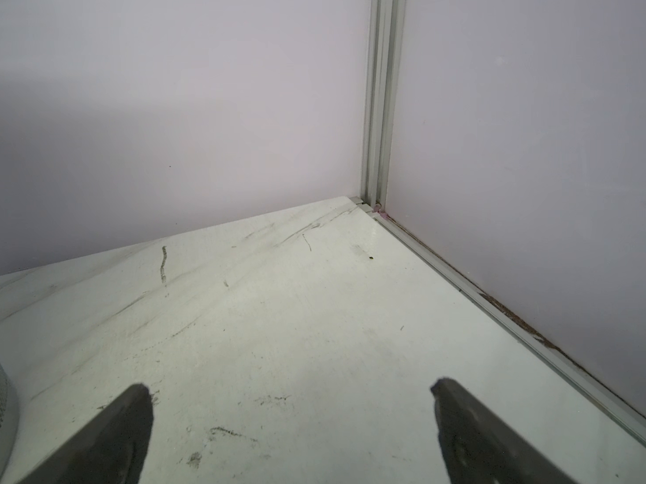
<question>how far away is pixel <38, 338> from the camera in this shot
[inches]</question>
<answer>9.7</answer>
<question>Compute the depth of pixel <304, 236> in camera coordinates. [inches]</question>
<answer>15.1</answer>
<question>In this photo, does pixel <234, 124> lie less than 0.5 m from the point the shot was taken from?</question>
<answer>Yes.</answer>
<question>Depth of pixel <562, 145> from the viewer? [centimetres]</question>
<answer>27.0</answer>
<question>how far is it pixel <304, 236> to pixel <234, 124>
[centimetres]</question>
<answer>16.6</answer>
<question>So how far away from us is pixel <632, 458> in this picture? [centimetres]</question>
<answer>20.4</answer>
